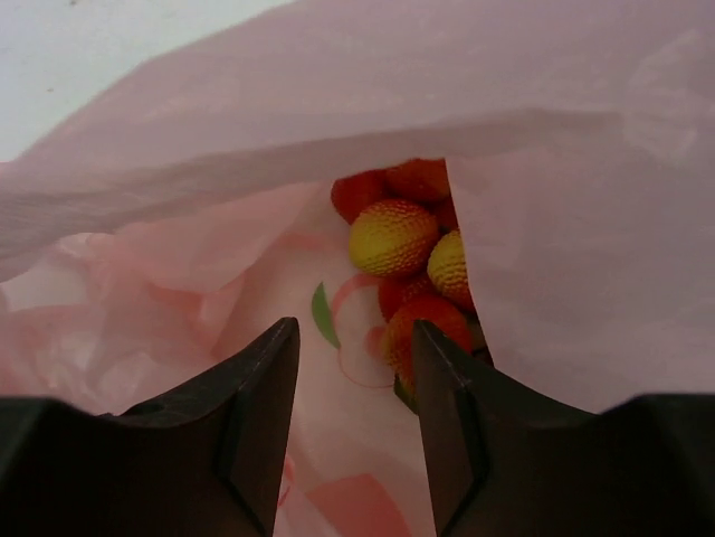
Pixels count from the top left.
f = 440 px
fingertips to the green leaf at pixel x=318, y=307:
89 millimetres
